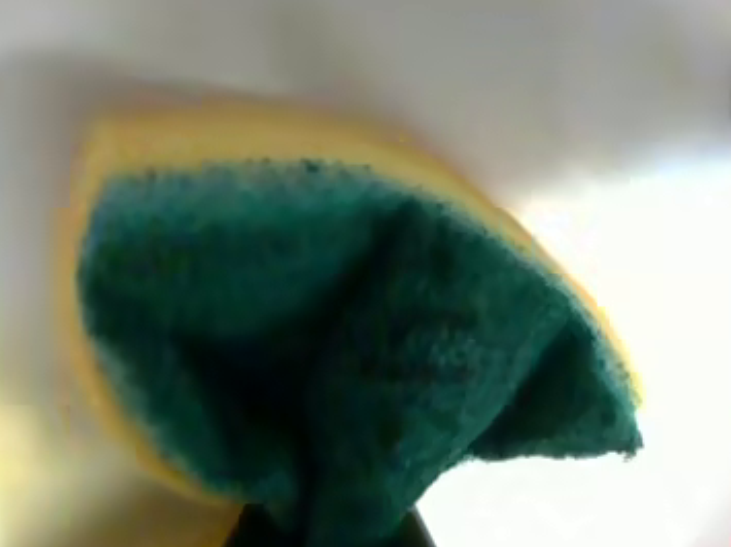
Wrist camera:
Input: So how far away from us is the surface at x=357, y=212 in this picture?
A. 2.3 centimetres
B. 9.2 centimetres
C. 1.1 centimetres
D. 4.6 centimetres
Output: B
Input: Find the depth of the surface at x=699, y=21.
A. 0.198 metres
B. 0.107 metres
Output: B
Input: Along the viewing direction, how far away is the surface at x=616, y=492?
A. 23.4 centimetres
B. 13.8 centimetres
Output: B
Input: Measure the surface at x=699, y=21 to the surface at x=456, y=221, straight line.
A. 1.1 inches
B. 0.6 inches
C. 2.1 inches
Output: C
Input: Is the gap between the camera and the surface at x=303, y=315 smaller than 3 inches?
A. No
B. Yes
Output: A
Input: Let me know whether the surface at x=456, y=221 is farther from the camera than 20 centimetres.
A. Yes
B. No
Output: B
